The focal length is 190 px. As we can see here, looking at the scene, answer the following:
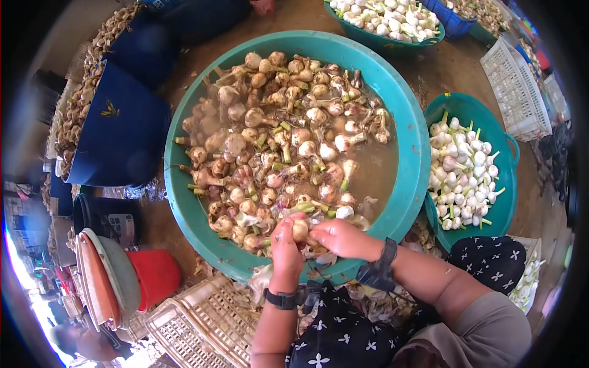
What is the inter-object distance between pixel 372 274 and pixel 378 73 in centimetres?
51.2

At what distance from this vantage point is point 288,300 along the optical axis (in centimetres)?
29.5

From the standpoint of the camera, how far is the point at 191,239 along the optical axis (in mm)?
452

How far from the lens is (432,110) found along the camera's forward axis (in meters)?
0.43

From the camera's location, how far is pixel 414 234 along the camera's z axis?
489 mm

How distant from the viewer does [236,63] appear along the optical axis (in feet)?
1.73

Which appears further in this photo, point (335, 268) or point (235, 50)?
point (235, 50)

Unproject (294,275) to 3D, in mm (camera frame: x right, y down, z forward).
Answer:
(6, 164, 321)

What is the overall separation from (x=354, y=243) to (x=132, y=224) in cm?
100.4

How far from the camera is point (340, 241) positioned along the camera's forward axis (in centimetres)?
30.6

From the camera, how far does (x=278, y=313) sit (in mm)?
293

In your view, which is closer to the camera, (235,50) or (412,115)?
(412,115)

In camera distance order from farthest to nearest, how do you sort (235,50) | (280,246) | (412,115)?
(235,50) > (412,115) > (280,246)

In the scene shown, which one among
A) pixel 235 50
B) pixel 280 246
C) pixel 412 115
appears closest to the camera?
pixel 280 246

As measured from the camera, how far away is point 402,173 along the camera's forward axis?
1.470ft

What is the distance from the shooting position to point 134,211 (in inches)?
29.70

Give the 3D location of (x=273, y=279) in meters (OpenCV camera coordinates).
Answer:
(-0.033, 0.172, 0.317)

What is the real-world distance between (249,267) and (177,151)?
40.9 centimetres

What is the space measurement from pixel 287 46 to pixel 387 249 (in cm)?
62.7

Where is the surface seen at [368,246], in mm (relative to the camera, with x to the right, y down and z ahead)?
(128, 101, 285)

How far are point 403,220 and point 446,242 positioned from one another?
0.638ft

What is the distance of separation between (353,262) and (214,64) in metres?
0.70
